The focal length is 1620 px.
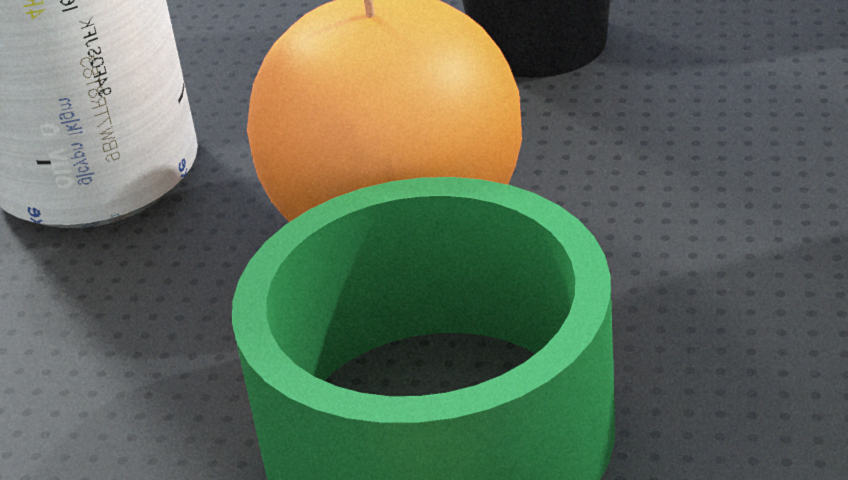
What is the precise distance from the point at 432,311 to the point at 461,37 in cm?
7.7

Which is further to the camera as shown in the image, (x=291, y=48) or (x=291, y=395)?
(x=291, y=48)

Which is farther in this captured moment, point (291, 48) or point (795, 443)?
point (291, 48)

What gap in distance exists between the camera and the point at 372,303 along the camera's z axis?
0.445 meters

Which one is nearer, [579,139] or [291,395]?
[291,395]

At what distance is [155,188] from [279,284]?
0.368 feet

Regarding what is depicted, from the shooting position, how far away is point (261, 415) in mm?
391

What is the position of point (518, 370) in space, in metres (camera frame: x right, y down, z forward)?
(0.022, 0.030, 0.371)

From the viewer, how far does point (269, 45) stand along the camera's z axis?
1.936ft

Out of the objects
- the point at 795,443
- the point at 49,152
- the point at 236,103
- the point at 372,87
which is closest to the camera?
the point at 795,443

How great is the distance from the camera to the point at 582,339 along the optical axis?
0.377 m

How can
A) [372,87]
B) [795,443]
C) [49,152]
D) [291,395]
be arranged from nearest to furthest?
[291,395]
[795,443]
[372,87]
[49,152]

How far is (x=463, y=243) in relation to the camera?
0.435 metres

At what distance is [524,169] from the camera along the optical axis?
0.514 meters

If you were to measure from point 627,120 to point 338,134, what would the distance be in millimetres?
129

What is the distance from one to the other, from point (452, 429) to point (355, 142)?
0.104m

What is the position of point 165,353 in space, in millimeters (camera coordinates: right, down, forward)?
(-73, 32, 461)

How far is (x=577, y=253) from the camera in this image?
0.402 m

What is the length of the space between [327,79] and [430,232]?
50 millimetres

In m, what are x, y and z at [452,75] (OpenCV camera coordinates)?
(0.008, -0.045, 0.443)

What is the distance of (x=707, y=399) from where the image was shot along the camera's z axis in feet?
1.396

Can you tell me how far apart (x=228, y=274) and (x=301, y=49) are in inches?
3.03

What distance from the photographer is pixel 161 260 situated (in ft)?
1.625
